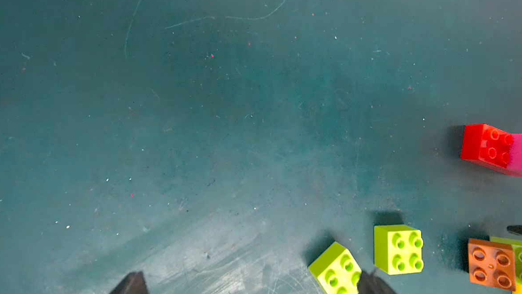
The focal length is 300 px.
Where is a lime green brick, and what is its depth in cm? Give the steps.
Location: (334, 268)
Edges: (322, 288), (356, 262)
Size in pixels = √((356 - 322)² + (288 - 262)²) = 43 px
Physical size ≈ 3.2 cm
Depth = focal length · physical size / size in pixels = 300 · 3.2 / 43 = 22.3 cm
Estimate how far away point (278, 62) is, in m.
0.244
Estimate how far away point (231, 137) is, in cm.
23.2
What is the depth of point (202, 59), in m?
0.231
